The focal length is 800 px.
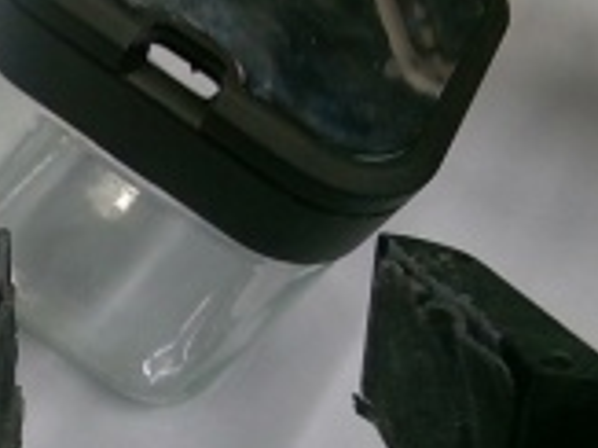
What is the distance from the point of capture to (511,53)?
315 mm

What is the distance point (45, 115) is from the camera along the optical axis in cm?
11.2

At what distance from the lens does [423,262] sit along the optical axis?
10.2 cm

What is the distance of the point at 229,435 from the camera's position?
0.572ft

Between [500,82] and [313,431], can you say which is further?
[500,82]

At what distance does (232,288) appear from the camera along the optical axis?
5.06 inches

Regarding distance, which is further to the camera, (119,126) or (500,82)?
(500,82)

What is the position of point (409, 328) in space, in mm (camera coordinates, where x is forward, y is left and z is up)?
(100, -13, -13)

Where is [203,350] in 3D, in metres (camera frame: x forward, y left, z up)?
(0.148, 0.018, -0.024)

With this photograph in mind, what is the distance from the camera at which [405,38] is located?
0.425 feet

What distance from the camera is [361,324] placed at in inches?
8.27

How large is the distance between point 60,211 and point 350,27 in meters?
0.053

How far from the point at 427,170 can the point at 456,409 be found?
3.9 cm

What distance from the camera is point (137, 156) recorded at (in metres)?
0.111

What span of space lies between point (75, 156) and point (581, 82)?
0.250m

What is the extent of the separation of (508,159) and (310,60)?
6.75 inches

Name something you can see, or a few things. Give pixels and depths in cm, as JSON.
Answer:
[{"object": "jar", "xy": [218, 100], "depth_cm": 10.7}]

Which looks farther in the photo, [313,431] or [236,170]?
[313,431]
